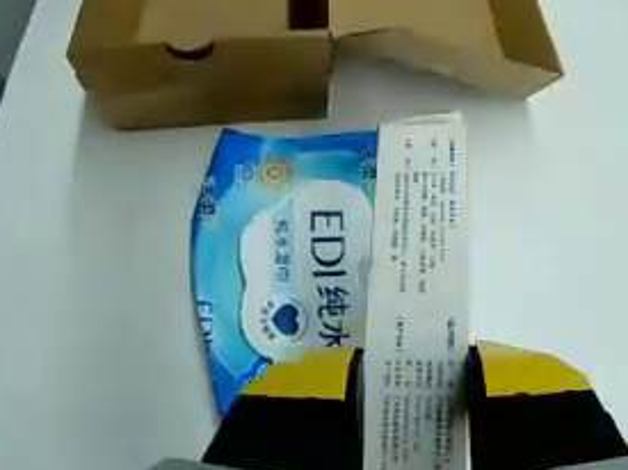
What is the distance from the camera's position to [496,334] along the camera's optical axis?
0.273 metres

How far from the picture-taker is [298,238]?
256 mm

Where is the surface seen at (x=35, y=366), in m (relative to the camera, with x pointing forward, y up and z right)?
(0.275, -0.095, -0.188)

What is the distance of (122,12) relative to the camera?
306 millimetres

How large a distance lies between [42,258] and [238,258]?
0.152m

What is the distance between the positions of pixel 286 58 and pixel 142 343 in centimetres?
18.9

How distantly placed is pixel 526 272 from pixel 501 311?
3.1cm

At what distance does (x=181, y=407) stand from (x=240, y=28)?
0.267m

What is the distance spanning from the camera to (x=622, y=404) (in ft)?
0.830

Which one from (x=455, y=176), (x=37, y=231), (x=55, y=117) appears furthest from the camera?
(x=55, y=117)

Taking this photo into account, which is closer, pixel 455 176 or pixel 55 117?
pixel 455 176

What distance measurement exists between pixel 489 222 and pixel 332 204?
10.7 centimetres

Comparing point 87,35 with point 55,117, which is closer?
point 87,35

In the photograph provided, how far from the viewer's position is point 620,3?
345 millimetres

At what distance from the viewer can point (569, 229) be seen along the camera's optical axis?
0.947 ft

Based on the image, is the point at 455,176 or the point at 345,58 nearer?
the point at 455,176

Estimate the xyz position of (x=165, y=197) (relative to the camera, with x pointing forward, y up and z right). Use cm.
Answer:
(30.5, 2.1, -9.8)

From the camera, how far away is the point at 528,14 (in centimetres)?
29.5

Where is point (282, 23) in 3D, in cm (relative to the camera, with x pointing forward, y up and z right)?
(33.9, 15.7, -2.9)

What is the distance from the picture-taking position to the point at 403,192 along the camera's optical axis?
0.138m

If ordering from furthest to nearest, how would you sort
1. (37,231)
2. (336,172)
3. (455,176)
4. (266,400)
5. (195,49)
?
(37,231)
(336,172)
(195,49)
(455,176)
(266,400)

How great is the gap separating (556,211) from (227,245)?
21.1 cm

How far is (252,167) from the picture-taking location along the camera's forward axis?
267mm
